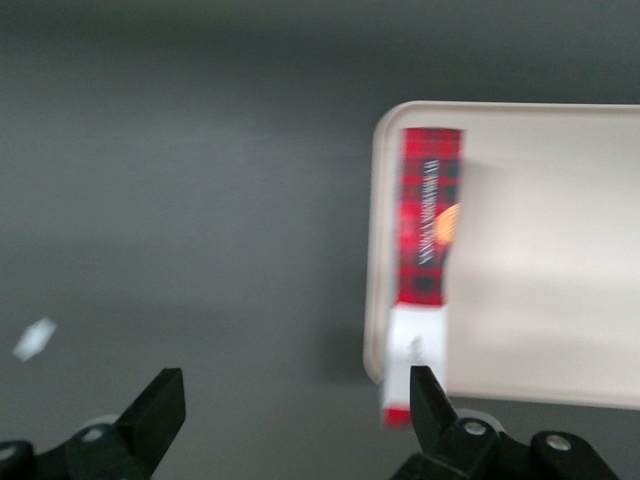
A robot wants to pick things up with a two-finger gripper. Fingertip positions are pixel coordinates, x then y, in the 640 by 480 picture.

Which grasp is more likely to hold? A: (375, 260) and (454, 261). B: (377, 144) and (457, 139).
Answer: A

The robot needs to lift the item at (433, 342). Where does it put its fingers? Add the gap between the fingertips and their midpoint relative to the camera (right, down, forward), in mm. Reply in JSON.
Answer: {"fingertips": [[375, 273], [453, 278]], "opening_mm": 59, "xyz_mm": [70, 24, 296]}

